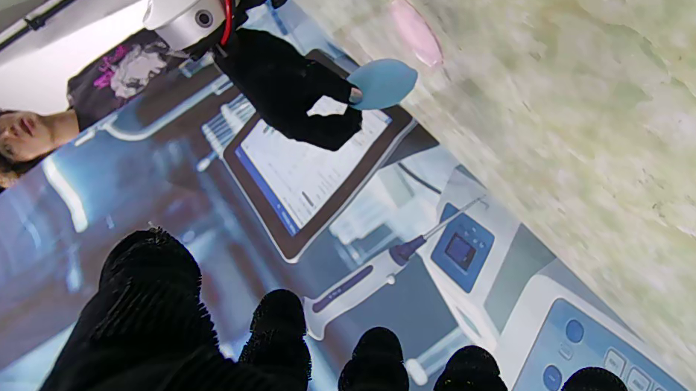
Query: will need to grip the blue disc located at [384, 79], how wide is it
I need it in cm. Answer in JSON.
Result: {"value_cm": 6.0}
